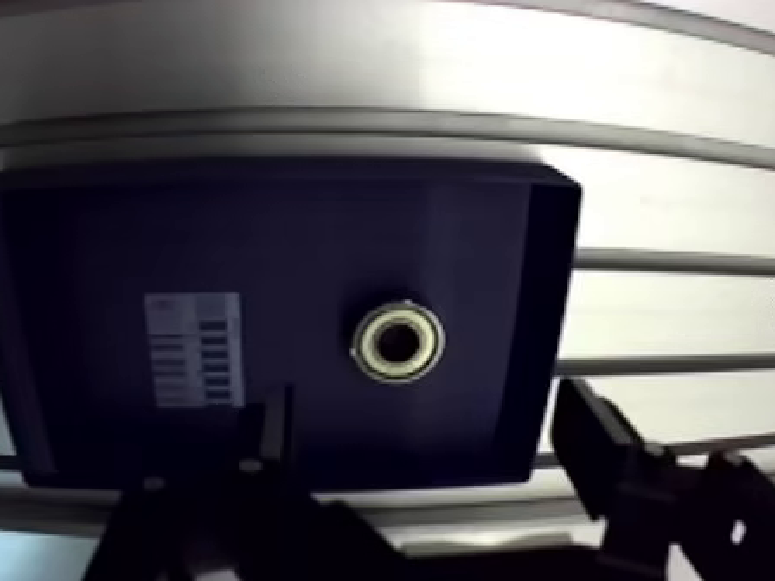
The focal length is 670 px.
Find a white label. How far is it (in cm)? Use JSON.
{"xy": [192, 319], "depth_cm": 24.8}
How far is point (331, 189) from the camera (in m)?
0.229
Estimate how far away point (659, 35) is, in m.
0.208
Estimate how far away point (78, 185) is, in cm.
20.7
